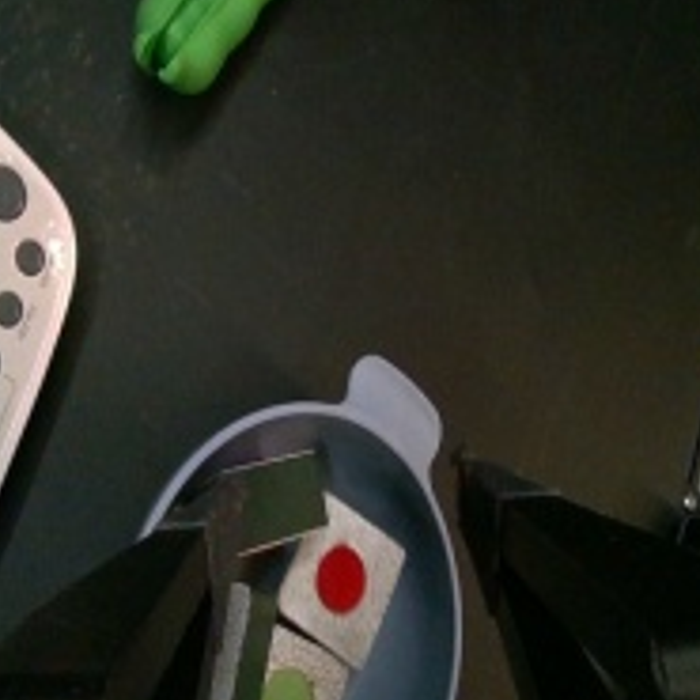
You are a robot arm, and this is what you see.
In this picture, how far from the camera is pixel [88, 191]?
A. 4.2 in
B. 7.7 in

B

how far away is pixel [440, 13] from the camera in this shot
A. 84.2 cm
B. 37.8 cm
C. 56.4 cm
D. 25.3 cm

D

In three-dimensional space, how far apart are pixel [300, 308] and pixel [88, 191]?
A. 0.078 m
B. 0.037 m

A

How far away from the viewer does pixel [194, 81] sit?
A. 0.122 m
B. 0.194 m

B

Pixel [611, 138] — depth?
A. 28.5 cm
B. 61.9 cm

A

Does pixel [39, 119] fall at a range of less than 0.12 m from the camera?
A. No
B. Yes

A

